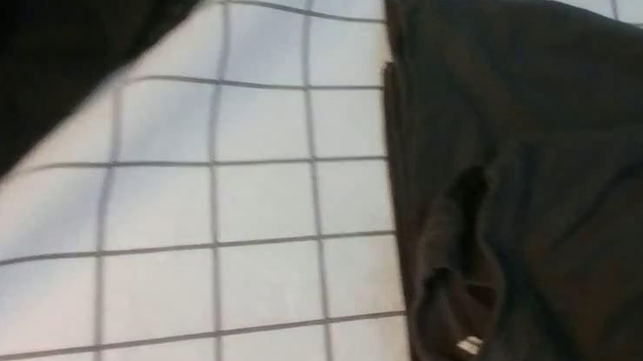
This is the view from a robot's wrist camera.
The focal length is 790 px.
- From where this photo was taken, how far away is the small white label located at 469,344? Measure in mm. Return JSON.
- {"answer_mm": 338}
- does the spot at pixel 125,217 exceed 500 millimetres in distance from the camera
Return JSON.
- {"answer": false}
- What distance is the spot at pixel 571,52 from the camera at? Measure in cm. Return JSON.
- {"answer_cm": 41.1}
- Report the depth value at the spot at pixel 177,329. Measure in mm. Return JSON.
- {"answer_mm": 343}
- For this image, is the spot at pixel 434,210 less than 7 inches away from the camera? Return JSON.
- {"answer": false}
